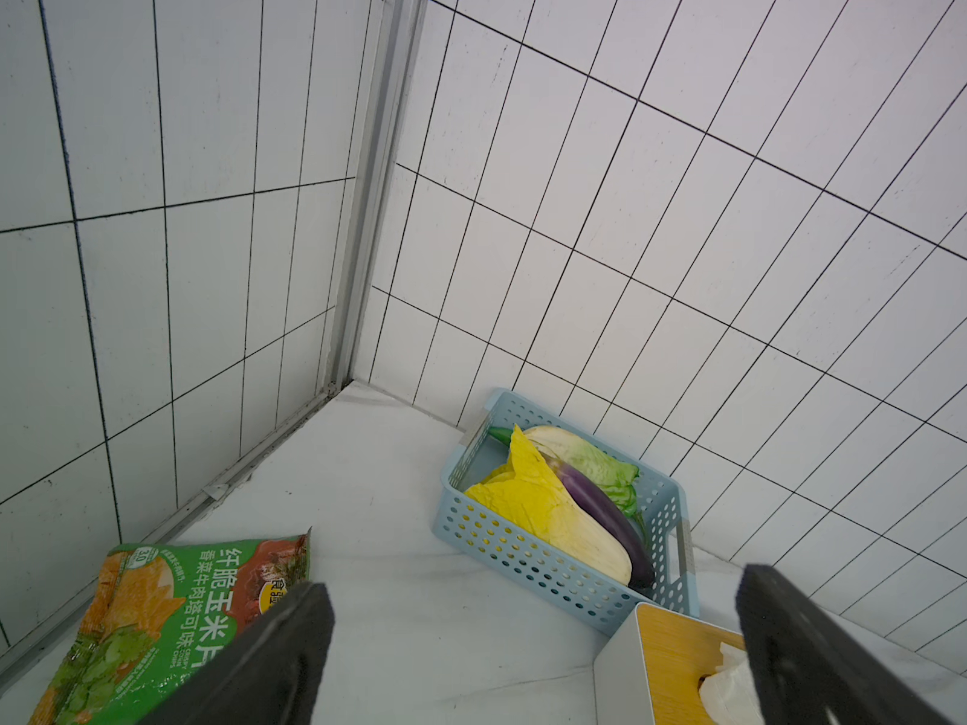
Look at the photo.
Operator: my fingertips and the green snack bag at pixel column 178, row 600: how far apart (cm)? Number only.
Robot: 34.0
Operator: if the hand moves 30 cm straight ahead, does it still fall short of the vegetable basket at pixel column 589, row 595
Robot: Nope.
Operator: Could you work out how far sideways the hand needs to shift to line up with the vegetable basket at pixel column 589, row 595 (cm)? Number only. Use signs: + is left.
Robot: -8.1
